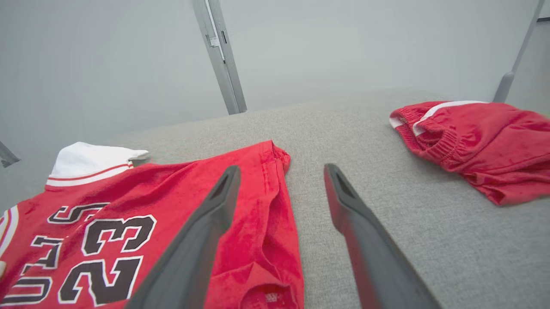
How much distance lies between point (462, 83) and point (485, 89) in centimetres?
10.3

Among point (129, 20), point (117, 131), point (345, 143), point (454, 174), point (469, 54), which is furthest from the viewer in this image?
point (117, 131)

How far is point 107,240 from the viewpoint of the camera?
22.7cm

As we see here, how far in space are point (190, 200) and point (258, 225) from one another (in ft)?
0.341

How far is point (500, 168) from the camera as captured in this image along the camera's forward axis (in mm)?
201

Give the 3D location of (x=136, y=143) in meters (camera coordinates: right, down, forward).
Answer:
(-0.280, -0.023, 0.423)

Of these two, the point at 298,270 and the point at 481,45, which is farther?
the point at 481,45

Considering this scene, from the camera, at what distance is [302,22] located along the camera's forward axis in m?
0.632

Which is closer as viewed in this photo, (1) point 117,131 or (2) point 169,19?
(2) point 169,19

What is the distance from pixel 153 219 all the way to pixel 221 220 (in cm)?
20.0

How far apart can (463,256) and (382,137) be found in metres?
0.172

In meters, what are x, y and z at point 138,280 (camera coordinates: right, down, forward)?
(-0.125, 0.115, 0.188)

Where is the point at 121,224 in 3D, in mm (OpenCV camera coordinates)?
(-179, 82, 241)

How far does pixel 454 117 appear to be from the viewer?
263mm

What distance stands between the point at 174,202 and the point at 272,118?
23.8cm

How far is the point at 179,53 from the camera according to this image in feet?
2.182

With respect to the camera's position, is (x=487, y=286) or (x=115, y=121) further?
(x=115, y=121)

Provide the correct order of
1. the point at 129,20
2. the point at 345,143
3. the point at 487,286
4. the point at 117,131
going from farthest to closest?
the point at 117,131 → the point at 129,20 → the point at 345,143 → the point at 487,286

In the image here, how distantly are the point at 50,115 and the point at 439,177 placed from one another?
3.885 feet

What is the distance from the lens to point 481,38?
65.5 cm

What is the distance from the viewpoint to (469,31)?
0.643 m

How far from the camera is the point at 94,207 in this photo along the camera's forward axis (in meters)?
0.252

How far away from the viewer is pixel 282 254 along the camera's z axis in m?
0.175
